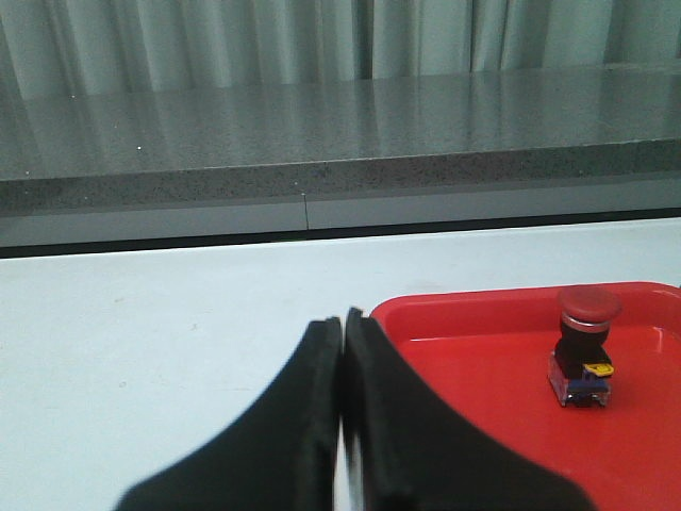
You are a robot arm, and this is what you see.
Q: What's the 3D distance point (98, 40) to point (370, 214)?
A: 0.740 m or so.
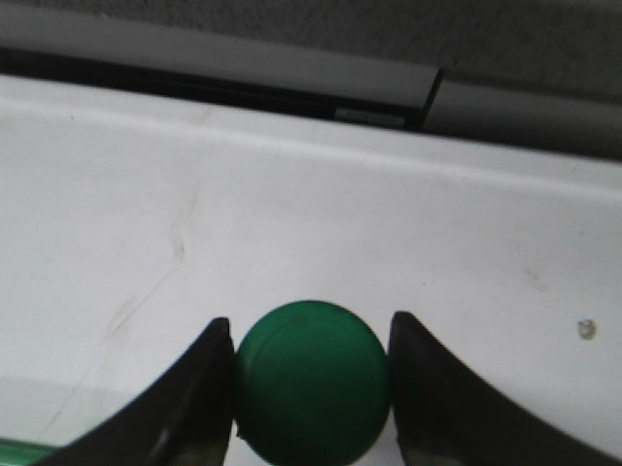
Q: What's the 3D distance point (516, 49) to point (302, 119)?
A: 0.109 m or so.
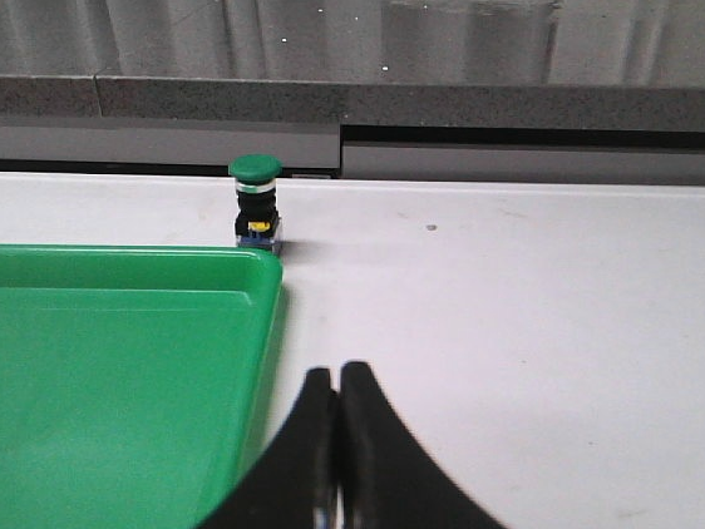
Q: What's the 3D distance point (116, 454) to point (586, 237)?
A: 0.383 m or so.
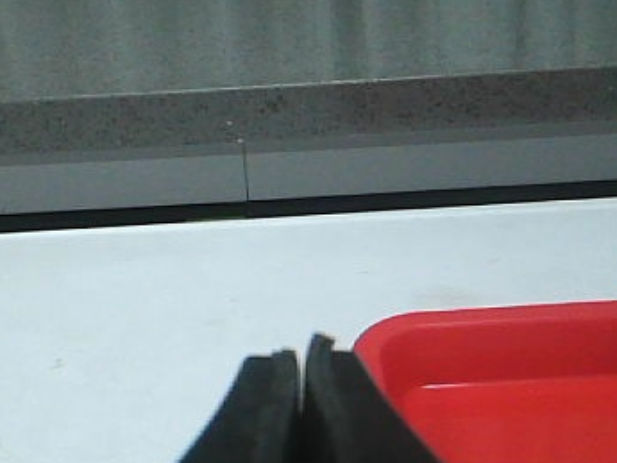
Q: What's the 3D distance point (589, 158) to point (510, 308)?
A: 0.214 m or so.
